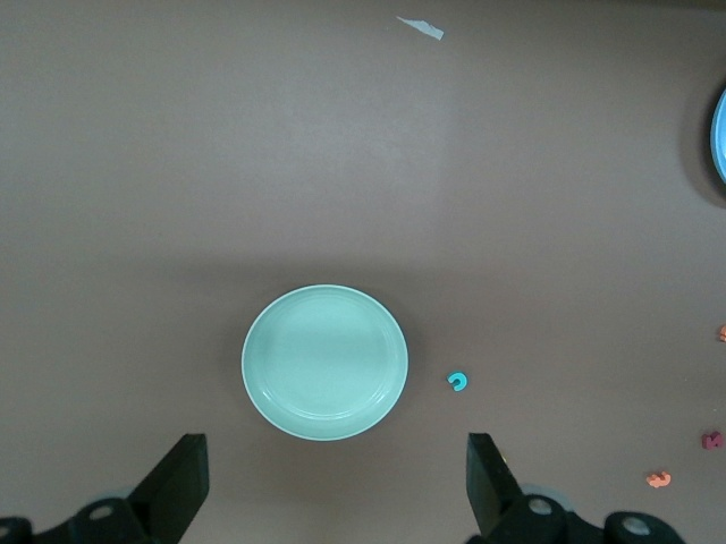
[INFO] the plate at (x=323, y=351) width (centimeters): 19.8
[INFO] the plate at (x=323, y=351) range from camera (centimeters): 54.4
